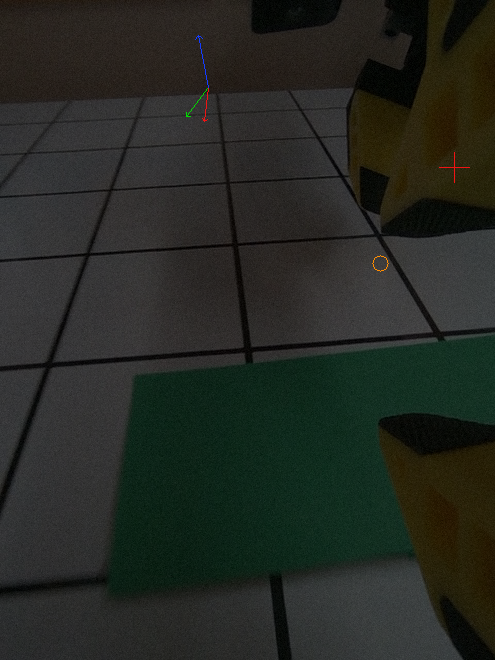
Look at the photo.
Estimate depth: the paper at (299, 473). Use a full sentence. Looking through the camera, the paper at (299, 473) is about 6.3 in away.
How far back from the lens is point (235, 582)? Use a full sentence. Seen from the camera, point (235, 582) lies at a depth of 5.2 in.
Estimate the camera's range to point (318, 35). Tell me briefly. Looking through the camera, point (318, 35) is about 23.0 in away.
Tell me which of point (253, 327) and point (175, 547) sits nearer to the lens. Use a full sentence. Of point (253, 327) and point (175, 547), nearest the camera position is point (175, 547).
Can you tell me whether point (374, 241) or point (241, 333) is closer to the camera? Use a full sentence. Of point (374, 241) and point (241, 333), the one in front from the camera's view is point (241, 333).
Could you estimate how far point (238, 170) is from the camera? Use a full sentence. From the look of it, point (238, 170) is 14.6 in from the camera.
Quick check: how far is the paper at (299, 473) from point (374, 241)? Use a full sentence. The actual distance between the paper at (299, 473) and point (374, 241) is close to 7.1 in.
